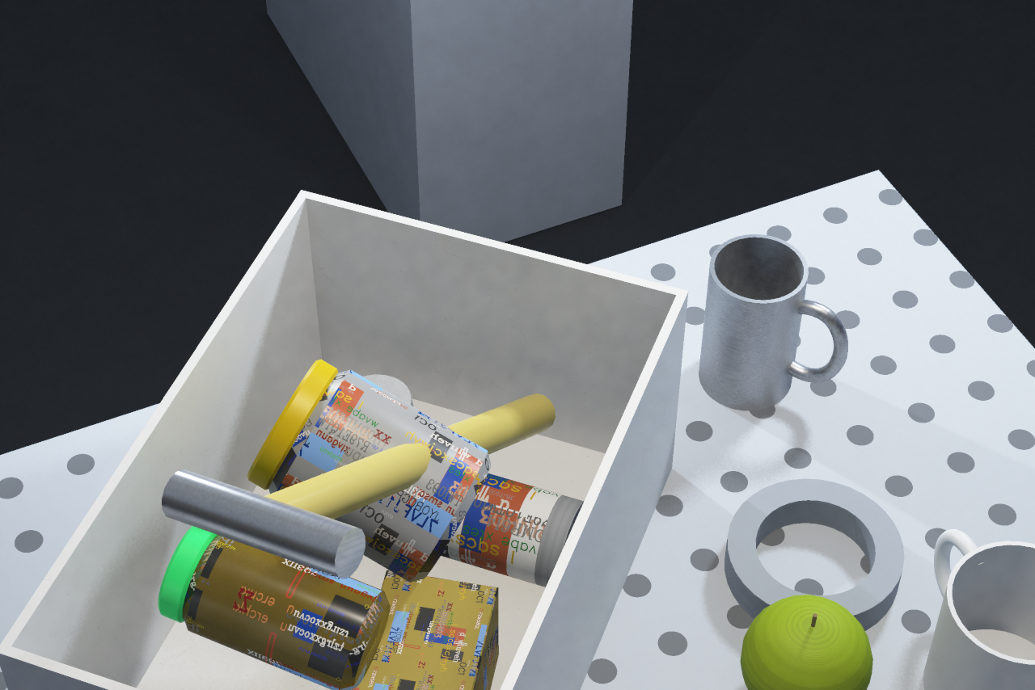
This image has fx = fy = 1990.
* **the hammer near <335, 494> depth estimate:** 1.06 m
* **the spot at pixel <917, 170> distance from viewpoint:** 2.83 m
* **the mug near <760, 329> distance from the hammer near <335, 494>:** 0.38 m
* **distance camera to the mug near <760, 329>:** 1.32 m
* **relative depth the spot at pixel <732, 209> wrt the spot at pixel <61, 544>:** 1.48 m
